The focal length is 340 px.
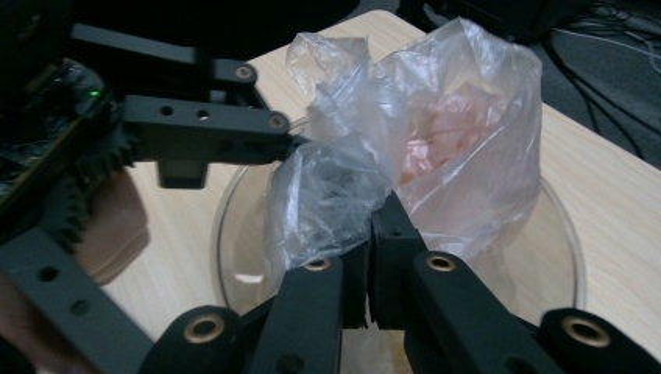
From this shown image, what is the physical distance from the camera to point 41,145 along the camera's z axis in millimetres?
82

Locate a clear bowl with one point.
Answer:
[554, 234]

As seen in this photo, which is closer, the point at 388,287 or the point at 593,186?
the point at 388,287

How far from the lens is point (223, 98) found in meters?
0.134

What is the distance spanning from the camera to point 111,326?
72 millimetres

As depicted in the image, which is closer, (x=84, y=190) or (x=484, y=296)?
(x=484, y=296)

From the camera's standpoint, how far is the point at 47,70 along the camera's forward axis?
0.296 ft

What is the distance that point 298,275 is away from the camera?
7.2 cm

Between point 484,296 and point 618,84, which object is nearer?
point 484,296

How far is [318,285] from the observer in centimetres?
6.8

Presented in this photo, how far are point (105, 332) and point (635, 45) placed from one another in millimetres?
2181

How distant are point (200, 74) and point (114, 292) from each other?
26.5 centimetres

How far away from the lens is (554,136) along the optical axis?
1.313ft

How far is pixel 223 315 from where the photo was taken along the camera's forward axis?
0.061 meters

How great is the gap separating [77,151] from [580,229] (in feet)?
1.296

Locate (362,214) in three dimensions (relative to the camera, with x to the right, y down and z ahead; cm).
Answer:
(0.9, 0.7, 9.0)

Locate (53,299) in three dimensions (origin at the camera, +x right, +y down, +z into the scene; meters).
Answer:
(-0.058, 0.024, 0.071)

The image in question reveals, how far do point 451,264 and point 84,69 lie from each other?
0.111 m
